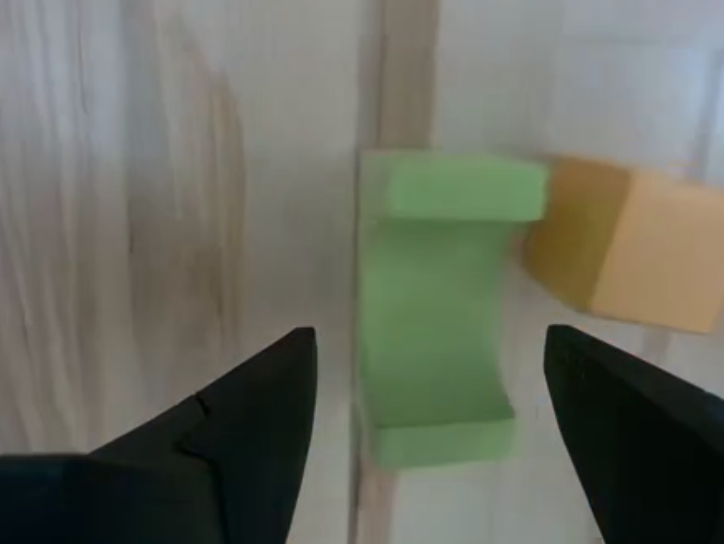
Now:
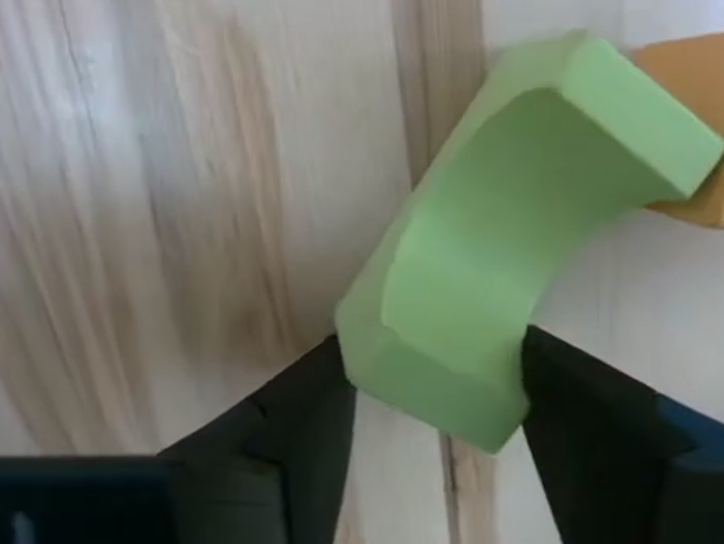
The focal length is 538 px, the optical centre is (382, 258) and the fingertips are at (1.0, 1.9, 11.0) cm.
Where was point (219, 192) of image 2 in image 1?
[189, 229]
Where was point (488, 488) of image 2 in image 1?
[387, 504]
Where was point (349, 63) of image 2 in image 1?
[316, 141]
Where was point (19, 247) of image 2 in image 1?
[5, 244]
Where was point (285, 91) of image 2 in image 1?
[259, 155]
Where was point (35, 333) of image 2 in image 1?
[7, 319]
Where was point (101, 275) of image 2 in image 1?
[75, 279]
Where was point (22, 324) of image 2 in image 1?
out of view
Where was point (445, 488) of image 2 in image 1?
[349, 501]
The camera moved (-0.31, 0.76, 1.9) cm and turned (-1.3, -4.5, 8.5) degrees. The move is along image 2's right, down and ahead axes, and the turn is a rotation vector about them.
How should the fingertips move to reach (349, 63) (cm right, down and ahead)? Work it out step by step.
Same point in image 1: (316, 141)
Lens distortion: small
Without the rotation = (316, 141) rotated by (1.3, 4.5, -8.5) degrees = (341, 137)
Shift in y = 137 - 63 = 74 px
Pixels from centre = 137 - 258 = -121 px
Depth = (focal length × move down - pixels from centre × move ahead) / shift = (538 × 0.76 - (-121) × 1.9) / 74 = (408.88 - (-229.9)) / 74 = 638.78 / 74 = 8.6 cm
Right of the camera = (x - centre x) × depth / focal length = (349 - 382) × 8.6 / 538 = -0.5 cm
Down from the camera = (y - centre y) × depth / focal length = (63 - 258) × 8.6 / 538 = -3.1 cm
Offset = (right, down, depth) - fingertips = (-0.5, -3.1, 8.6) - (1.0, 1.9, 11.0) = (-1.5, -5.0, -2.4) cm
Is that point where the fingertips would close? no
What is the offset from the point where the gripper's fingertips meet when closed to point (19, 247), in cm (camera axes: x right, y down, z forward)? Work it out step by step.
Same point in image 1: (5, 244)
Lens distortion: small
Without the rotation = (5, 244) rotated by (1.3, 4.5, -8.5) degrees = (66, 283)
Shift in x = 66 - 19 = 47 px
Pixels from centre = 66 - 382 = -316 px
Depth = (focal length × move right - pixels from centre × move ahead) / shift = (538 × (-0.31) - (-316) × 1.9) / 47 = (-166.78 - (-600.4)) / 47 = 433.62 / 47 = 9.2 cm
Right of the camera = (x - centre x) × depth / focal length = (19 - 382) × 9.2 / 538 = -6.2 cm
Down from the camera = (y - centre y) × depth / focal length = (247 - 258) × 9.2 / 538 = -0.2 cm
Offset = (right, down, depth) - fingertips = (-6.2, -0.2, 9.2) - (1.0, 1.9, 11.0) = (-7.2, -2.1, -1.8) cm
Is that point where the fingertips would close? no
